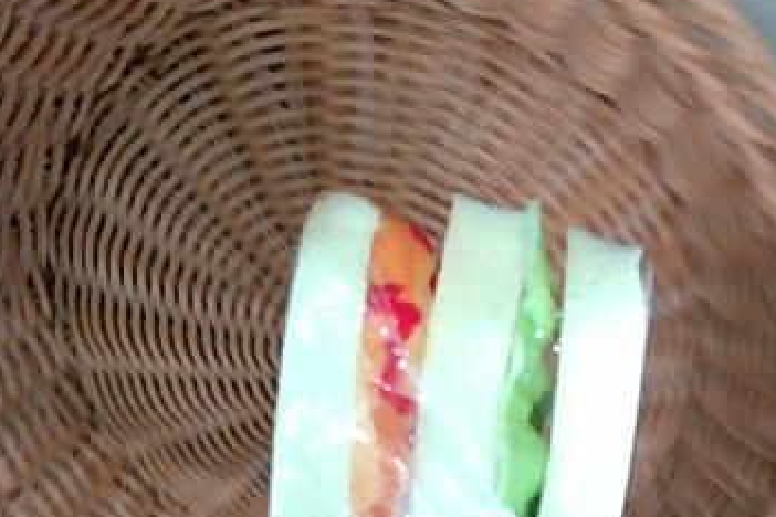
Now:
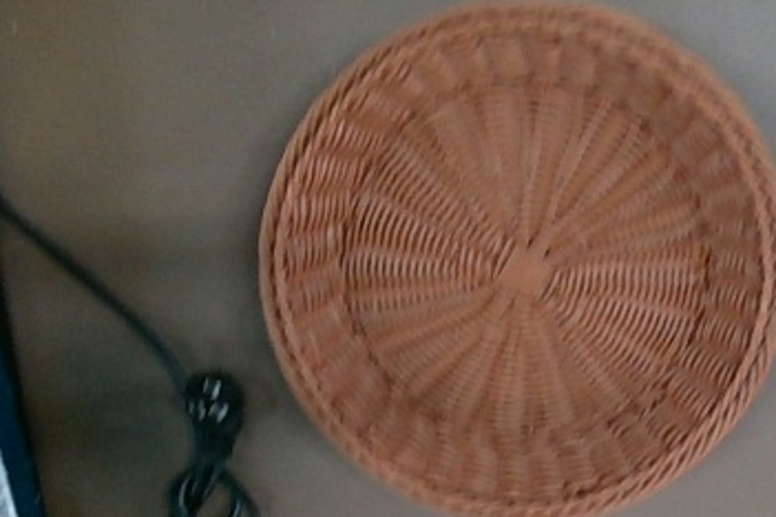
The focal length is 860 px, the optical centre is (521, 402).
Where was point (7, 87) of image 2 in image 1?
out of view
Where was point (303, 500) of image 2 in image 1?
out of view
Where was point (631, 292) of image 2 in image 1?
hidden
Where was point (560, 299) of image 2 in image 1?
hidden
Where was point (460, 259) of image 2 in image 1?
[269, 285]
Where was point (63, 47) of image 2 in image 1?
out of view
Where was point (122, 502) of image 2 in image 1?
out of view
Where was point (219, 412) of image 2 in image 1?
out of view
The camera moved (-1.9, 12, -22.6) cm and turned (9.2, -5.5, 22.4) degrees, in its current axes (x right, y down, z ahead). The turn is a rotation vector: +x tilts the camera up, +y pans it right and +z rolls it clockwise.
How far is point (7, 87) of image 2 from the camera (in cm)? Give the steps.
In image 1: out of view, so can't triangulate
Estimated depth ≈ 49.3 cm
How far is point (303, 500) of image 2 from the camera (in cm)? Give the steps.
In image 1: out of view, so can't triangulate
Estimated depth ≈ 58.1 cm
